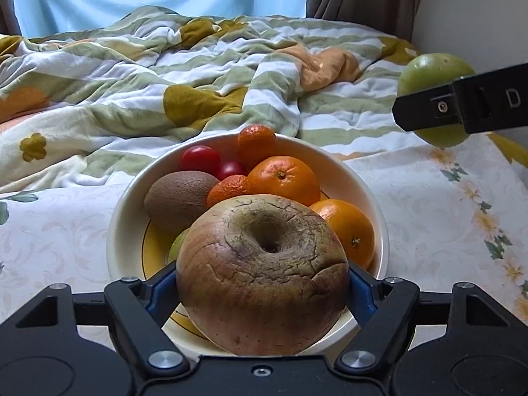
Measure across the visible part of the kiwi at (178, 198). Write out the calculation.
True span ≈ 5.3 cm
Endpoints: (153, 222), (205, 173)
Span in the image = sqrt((205 - 153)^2 + (222 - 173)^2) = 71 px
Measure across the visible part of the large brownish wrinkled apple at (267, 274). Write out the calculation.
True span ≈ 6.1 cm
Endpoints: (176, 274), (348, 274)
Span in the image = 348 - 176 = 172 px
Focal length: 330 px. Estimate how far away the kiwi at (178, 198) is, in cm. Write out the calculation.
Distance = focal length * true span / span in the image = 330 * 5.3 / 71 = 24.6 cm
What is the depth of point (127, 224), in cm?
22.7
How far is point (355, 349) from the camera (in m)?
0.065
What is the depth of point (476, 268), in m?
0.237
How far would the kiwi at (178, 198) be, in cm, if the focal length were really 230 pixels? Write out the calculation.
Distance = focal length * true span / span in the image = 230 * 5.3 / 71 = 17.2 cm
